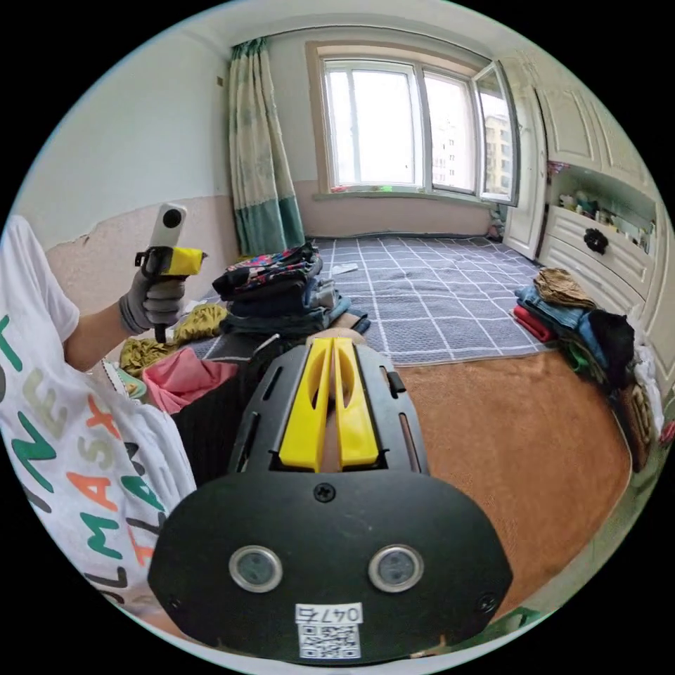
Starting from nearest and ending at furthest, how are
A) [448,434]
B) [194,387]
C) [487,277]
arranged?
[448,434] < [194,387] < [487,277]

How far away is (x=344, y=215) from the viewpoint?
1864mm

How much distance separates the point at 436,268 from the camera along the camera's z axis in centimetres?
125.1

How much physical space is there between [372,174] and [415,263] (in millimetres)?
1567

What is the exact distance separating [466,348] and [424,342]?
0.549 ft

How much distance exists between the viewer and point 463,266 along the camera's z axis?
130.8 centimetres

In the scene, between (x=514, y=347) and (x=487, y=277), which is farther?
(x=487, y=277)

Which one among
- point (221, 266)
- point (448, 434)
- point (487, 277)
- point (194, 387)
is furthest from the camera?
point (221, 266)

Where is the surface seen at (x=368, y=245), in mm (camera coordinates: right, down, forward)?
(271, -952, 1763)

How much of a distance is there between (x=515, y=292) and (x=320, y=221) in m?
1.924

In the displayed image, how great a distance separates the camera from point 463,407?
1.564 ft

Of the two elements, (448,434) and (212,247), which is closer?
(448,434)

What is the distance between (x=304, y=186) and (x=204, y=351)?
189.7cm

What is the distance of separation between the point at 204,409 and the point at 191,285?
1298 mm

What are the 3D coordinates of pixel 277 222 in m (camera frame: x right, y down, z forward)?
(-0.581, -1.120, 1.581)

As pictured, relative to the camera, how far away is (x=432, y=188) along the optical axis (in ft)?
5.967

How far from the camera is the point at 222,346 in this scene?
29.69 inches

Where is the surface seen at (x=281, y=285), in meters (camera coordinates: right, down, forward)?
(-0.164, -0.165, 0.528)

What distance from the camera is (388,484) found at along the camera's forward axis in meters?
0.049

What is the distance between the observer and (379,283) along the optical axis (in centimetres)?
109.0

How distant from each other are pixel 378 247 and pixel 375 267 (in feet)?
1.857

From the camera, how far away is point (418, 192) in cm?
168.6

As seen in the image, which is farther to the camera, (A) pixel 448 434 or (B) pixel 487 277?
(B) pixel 487 277
